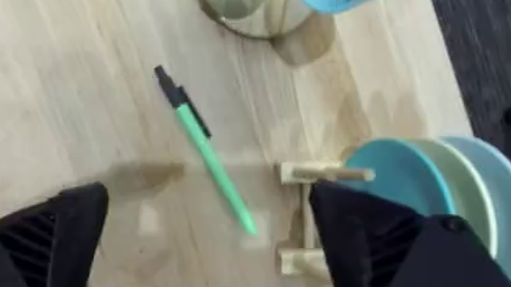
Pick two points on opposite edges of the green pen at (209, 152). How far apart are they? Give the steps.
Physical size ~ 14.5 cm
Opposite edges: (158, 65), (257, 233)
Apparent size = sqrt((257 - 158)**2 + (233 - 65)**2) = 195 px
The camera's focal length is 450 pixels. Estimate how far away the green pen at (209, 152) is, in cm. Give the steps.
Depth = focal length * physical size / apparent size = 450 * 14.5 / 195 = 33.5 cm
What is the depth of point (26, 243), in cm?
16.2
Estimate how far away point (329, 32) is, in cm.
35.2
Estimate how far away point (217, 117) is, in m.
0.338
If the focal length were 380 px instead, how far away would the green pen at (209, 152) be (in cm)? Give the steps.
Depth = focal length * physical size / apparent size = 380 * 14.5 / 195 = 28.3 cm
